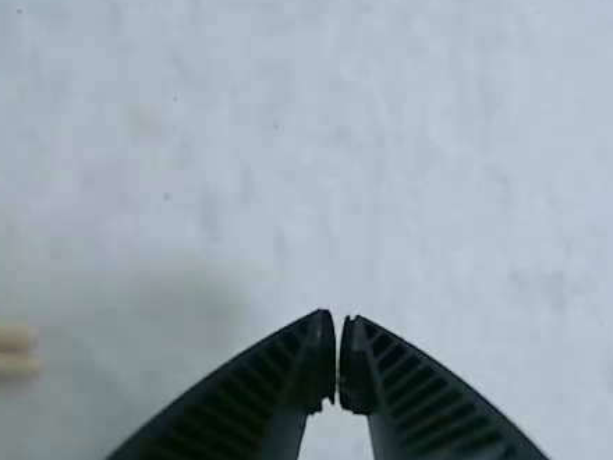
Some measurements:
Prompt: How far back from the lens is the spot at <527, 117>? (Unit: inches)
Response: approximately 8.1 inches

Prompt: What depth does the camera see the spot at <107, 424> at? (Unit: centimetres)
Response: approximately 14.6 centimetres

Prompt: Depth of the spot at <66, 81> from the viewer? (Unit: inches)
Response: approximately 6.3 inches

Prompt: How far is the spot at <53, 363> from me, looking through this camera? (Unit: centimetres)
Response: approximately 14.5 centimetres

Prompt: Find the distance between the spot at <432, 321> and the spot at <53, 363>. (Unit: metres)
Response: approximately 0.100 metres

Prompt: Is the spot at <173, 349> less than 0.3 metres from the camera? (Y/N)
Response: Y

